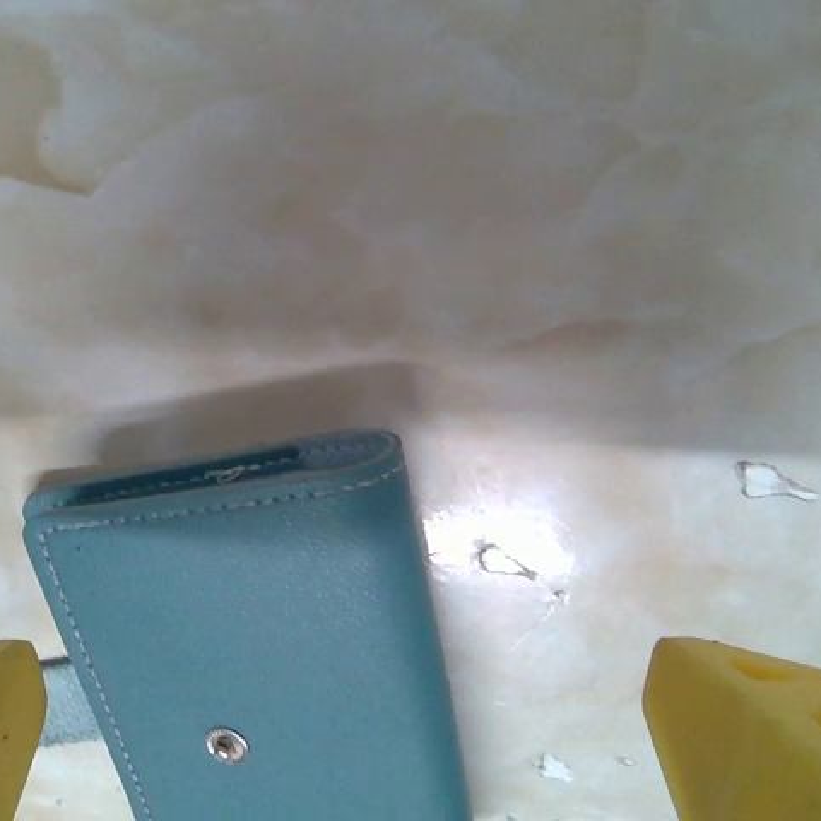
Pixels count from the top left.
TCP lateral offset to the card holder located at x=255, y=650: 1.6 centimeters left
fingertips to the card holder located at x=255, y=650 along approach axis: 2.2 centimeters
